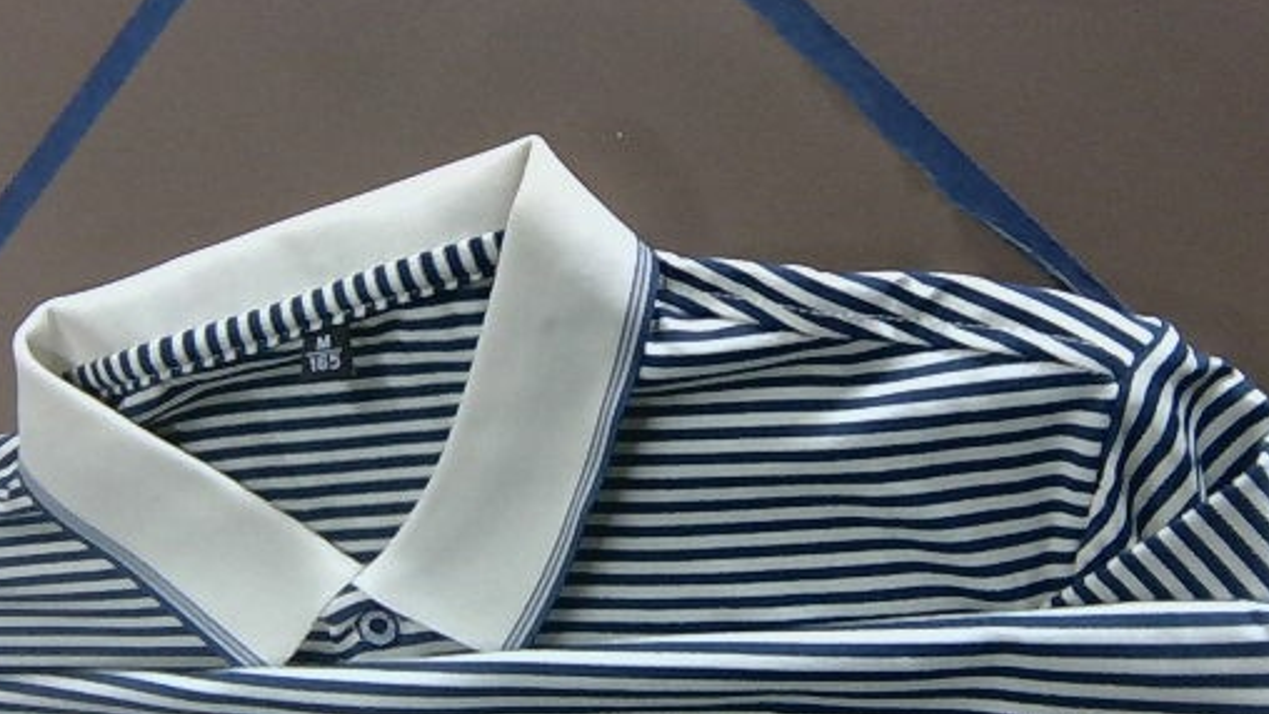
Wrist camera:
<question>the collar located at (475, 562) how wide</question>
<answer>112 millimetres</answer>
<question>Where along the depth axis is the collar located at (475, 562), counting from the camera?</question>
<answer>293 millimetres</answer>
